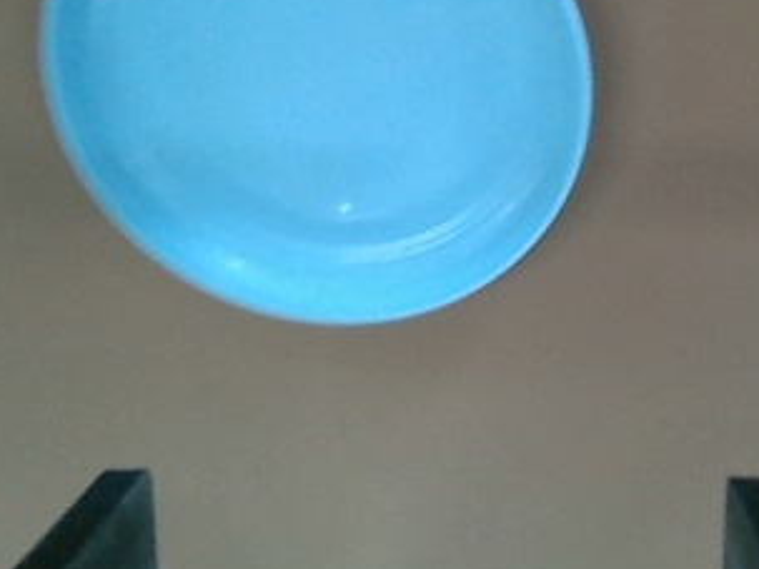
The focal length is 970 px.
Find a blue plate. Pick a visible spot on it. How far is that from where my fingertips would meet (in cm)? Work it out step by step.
Where the fingertips would meet: pixel (448, 500), depth ≈ 16.4 cm
Blue plate: pixel (319, 53), depth ≈ 36.4 cm
Forward = object depth - fingertip depth = 36.4 - 16.4 = 20.0 cm
Right of the fingertips ≈ -6.2 cm
Down from the fingertips ≈ -9.5 cm
Straight-line distance = sqrt(forward^2 + right^2 + down^2) = sqrt(20.0^2 + (-6.2)^2 + (-9.5)^2) = 23.0 cm
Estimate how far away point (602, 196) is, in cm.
38.9
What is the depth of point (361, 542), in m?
0.479
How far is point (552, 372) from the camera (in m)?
0.427
